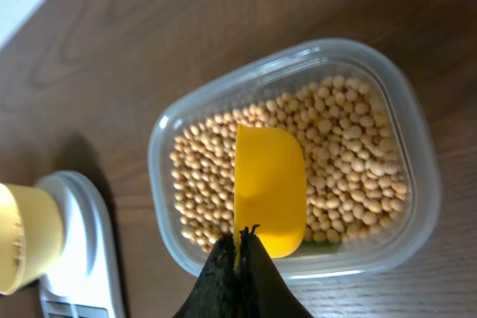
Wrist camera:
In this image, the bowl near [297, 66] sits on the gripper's right.
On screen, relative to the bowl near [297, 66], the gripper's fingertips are lower.
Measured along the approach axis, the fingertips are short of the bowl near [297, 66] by 0.09 meters.
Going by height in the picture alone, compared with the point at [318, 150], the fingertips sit lower.
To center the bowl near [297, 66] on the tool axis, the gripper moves 0.04 meters right and 0.05 meters up.
